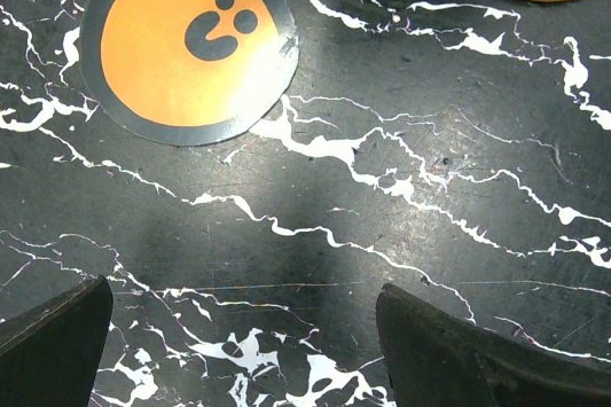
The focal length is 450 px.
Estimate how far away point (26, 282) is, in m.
0.20
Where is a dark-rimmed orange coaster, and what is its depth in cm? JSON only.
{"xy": [189, 41], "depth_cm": 18.7}
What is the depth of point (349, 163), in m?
0.19
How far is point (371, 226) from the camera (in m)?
0.19
